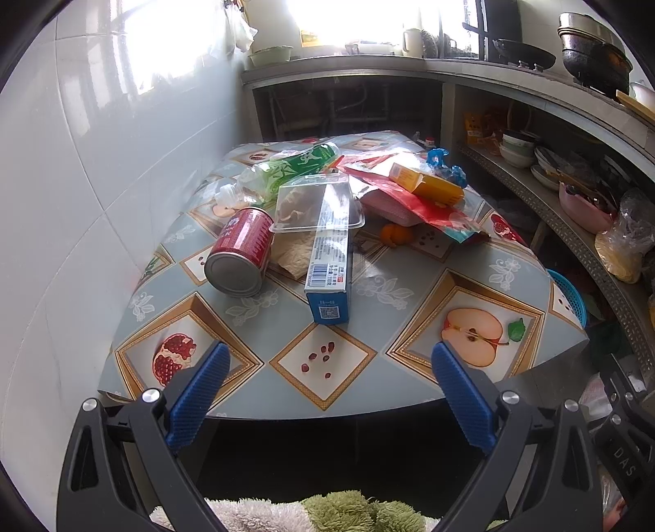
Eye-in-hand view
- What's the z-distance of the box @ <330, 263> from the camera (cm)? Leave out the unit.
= 21.9
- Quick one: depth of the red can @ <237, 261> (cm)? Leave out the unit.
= 22.7
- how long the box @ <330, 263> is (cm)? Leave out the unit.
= 9.3
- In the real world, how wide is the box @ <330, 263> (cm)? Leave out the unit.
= 3.6
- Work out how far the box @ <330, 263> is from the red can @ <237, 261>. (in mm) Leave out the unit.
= 88
